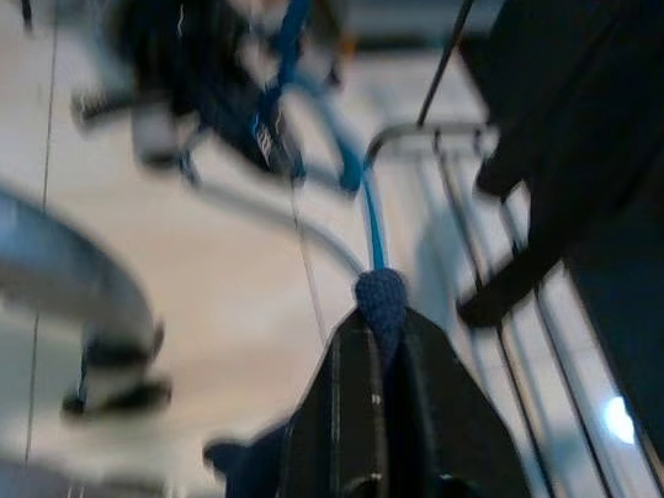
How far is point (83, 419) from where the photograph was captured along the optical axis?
2.425 ft

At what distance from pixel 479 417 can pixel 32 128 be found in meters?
1.05

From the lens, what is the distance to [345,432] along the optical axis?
6.7cm

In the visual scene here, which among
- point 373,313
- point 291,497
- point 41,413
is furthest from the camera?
point 41,413

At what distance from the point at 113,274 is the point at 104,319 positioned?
0.05 metres

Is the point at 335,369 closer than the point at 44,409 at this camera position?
Yes

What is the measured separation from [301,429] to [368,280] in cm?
3.2

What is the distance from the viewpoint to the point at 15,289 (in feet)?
1.38

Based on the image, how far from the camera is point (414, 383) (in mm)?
75

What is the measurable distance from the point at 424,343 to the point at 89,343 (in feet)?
2.07

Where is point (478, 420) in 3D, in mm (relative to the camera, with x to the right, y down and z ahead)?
(21, 24, 70)

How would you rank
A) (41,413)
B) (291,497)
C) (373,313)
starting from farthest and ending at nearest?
(41,413)
(373,313)
(291,497)

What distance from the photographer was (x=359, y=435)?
67 mm

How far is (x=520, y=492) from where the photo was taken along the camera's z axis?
6.2 cm

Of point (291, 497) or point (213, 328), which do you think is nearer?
point (291, 497)

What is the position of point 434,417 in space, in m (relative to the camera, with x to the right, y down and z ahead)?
(0.014, 0.023, 0.068)

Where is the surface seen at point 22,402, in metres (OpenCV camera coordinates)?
(-0.459, 0.228, 0.747)

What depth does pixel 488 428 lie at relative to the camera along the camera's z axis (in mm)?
69

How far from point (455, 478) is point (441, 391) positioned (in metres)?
0.01

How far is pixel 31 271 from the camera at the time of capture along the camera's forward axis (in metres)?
0.41

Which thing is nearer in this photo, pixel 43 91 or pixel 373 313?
pixel 373 313

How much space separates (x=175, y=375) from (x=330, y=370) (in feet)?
2.51

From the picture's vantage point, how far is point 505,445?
0.222ft
